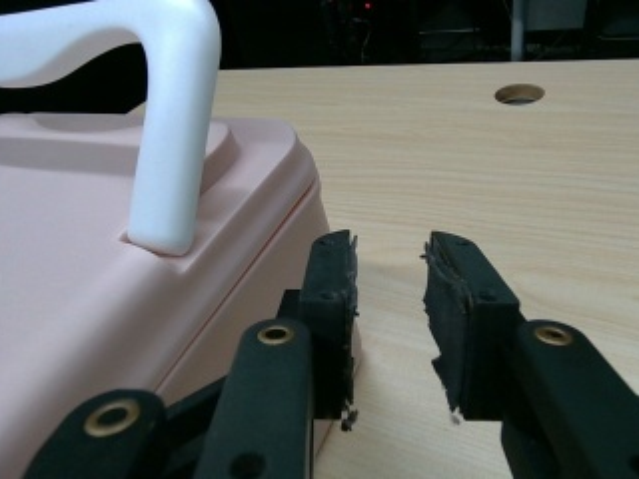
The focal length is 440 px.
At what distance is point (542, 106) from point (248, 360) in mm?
444

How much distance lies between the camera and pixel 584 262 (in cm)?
26.4

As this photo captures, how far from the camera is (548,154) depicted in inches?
13.91

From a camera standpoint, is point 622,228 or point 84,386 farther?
point 622,228

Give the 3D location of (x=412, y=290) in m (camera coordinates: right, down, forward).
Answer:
(0.062, 0.034, 0.283)

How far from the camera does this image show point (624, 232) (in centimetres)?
27.3

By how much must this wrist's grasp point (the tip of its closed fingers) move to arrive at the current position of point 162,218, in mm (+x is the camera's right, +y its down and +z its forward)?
(-61, -12, 14)

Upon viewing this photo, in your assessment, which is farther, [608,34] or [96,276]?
[608,34]

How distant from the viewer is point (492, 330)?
70 millimetres

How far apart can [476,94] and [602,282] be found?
0.281 metres

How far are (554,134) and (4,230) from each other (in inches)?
15.52

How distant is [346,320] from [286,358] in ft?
0.049

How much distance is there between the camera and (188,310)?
128 mm

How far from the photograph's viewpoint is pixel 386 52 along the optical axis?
1.981 meters

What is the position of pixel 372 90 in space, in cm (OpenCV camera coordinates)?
(6.6, -18.2, 52.7)

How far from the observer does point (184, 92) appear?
0.123 m

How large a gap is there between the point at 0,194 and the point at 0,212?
15 millimetres

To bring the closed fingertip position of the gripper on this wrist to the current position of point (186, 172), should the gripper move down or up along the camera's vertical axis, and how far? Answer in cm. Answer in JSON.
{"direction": "up", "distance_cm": 2.5}

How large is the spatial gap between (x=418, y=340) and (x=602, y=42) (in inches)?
43.33

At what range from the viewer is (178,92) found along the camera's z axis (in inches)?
4.82

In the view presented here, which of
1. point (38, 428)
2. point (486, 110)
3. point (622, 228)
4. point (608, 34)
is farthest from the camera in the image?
point (608, 34)

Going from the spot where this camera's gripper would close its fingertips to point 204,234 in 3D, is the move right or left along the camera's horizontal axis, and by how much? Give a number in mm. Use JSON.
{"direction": "left", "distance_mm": 52}

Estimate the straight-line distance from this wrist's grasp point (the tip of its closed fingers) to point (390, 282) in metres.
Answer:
0.186

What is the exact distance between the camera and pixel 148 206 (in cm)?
12.5

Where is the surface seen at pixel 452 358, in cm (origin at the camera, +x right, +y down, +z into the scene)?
(2.4, 2.2, 7.8)

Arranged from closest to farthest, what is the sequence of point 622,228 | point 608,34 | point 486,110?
point 622,228, point 486,110, point 608,34

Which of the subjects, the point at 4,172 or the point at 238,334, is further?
the point at 4,172
